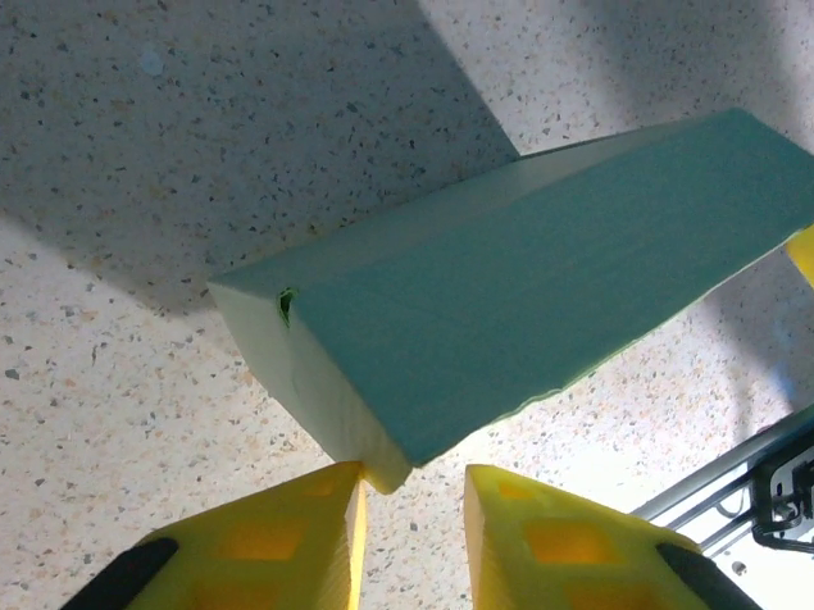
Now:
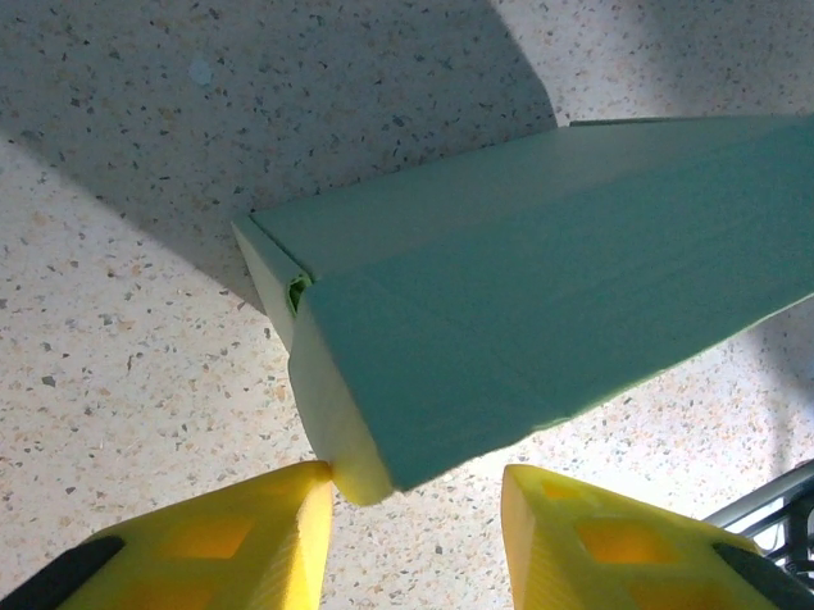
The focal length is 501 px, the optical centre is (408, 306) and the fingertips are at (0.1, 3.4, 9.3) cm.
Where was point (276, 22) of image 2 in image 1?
[225, 12]
